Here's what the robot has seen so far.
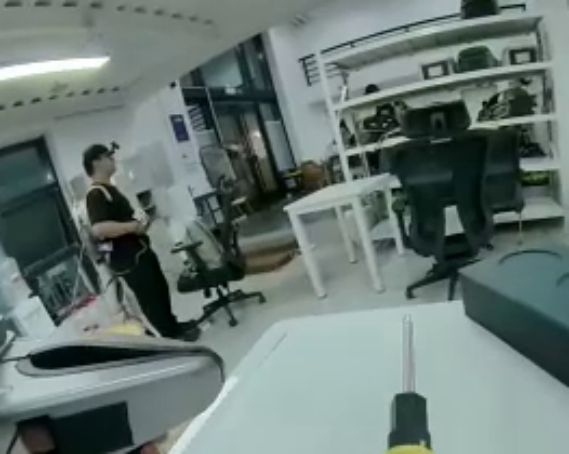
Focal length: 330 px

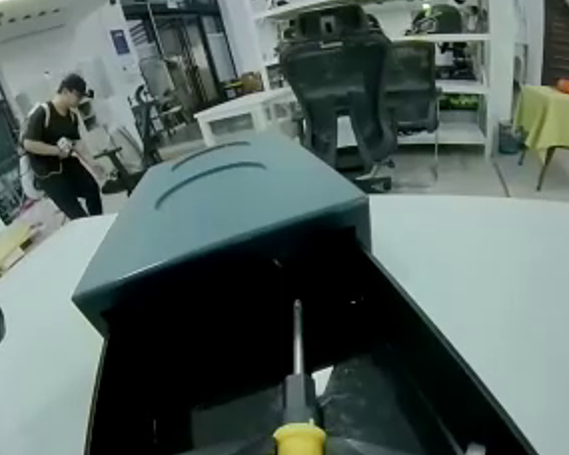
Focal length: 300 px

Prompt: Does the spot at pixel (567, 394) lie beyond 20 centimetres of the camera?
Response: No

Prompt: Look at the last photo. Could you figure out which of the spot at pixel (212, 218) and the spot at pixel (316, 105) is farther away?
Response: The spot at pixel (316, 105)

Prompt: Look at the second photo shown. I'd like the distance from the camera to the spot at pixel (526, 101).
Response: 187 centimetres

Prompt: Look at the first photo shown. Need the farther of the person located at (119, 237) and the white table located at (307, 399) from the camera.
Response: The person

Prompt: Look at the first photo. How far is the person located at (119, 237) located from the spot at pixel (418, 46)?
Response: 292 centimetres

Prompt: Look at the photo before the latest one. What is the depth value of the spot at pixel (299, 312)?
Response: 252 centimetres

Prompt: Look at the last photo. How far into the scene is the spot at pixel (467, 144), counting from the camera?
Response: 270 centimetres

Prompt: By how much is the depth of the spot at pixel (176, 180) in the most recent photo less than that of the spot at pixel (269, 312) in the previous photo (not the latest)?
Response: 250 centimetres

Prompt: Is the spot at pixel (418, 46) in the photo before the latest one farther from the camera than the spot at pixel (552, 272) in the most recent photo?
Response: Yes

